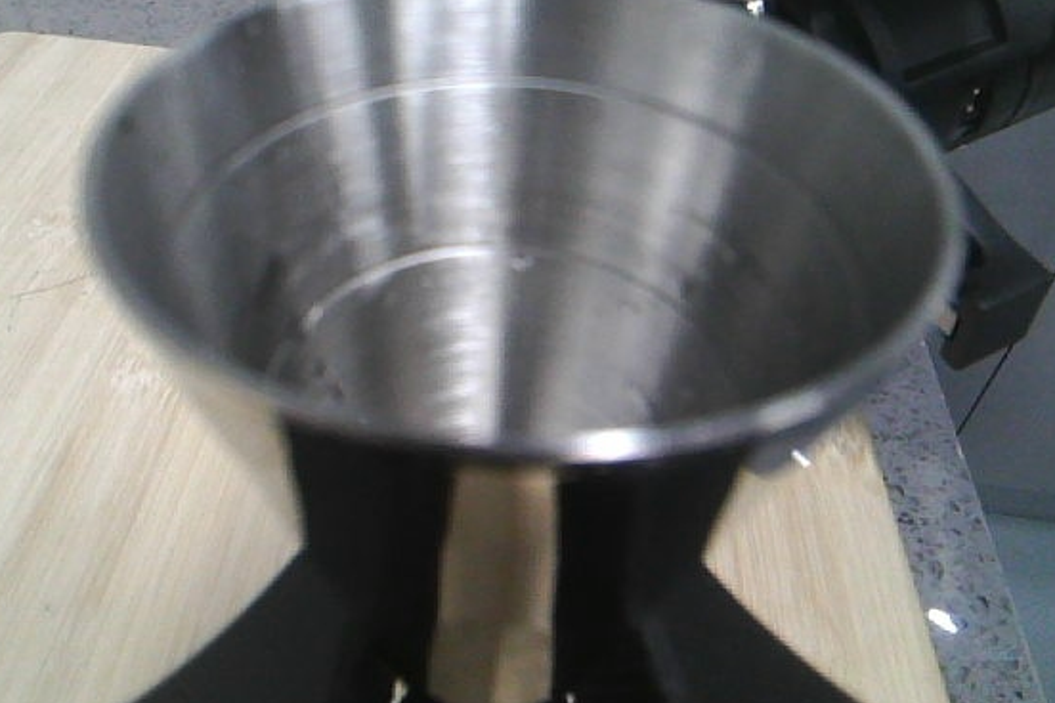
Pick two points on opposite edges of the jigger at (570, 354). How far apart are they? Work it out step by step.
Actual span ≈ 5.2 cm
Endpoints: (162, 353), (896, 356)
Span in pixels = √((896 - 162)² + (356 - 353)²) = 734 px
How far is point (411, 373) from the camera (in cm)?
12.8
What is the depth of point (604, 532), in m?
0.06
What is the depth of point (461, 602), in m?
0.07
